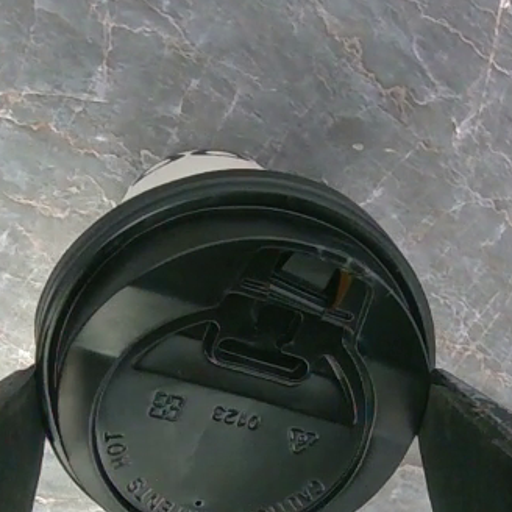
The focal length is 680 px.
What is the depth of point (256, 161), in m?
0.241
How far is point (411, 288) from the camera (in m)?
0.140
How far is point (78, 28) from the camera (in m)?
0.216
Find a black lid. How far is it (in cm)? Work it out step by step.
Position in the image: (234, 337)
Edges: (44, 396), (430, 326)
Size in pixels = sqrt((430 - 44)^2 + (396 - 326)^2) = 392 px
Actual size ≈ 8.1 cm
Distance from the camera = focal length * actual size / size in pixels = 680 * 8.1 / 392 = 14.1 cm
